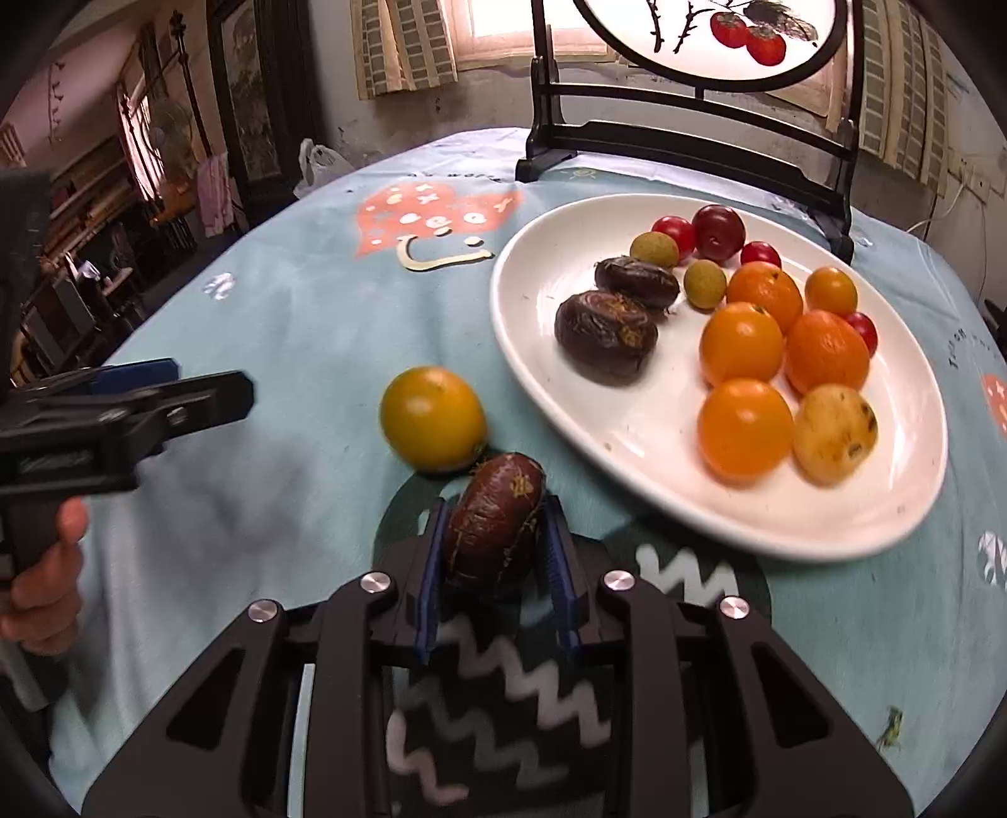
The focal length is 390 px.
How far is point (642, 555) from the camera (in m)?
0.12
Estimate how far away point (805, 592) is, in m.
0.10
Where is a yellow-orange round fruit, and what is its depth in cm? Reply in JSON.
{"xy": [433, 419], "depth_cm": 12.9}
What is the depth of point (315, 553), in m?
0.13
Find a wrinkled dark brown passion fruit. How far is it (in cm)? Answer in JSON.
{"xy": [498, 520], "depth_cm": 10.3}
